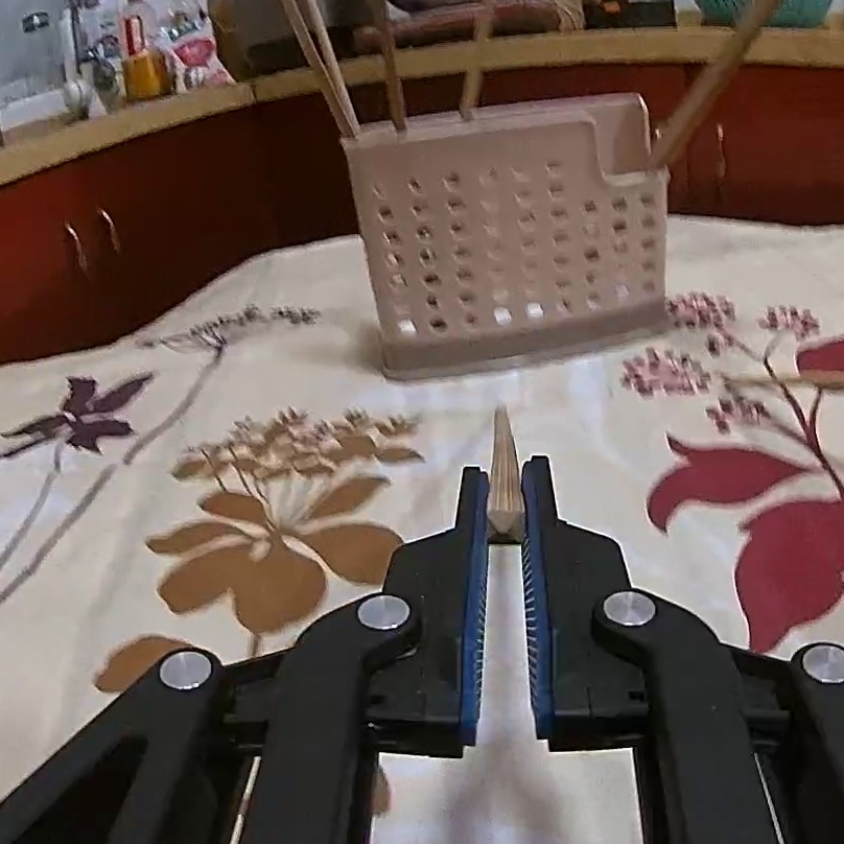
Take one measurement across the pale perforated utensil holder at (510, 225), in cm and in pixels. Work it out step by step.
True size ≈ 17.8 cm
Edge pixels: (367, 257), (665, 208)
Apparent size = √((665 − 367)² + (257 − 208)²) = 302 px
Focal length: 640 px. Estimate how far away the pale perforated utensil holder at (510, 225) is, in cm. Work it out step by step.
Distance = focal length × true size / apparent size = 640 × 17.8 / 302 = 37.7 cm
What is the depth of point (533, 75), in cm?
80.2
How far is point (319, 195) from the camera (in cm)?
105.0
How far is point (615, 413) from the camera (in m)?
0.333
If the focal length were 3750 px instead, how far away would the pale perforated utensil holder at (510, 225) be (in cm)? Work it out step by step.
Distance = focal length × true size / apparent size = 3750 × 17.8 / 302 = 221.0 cm
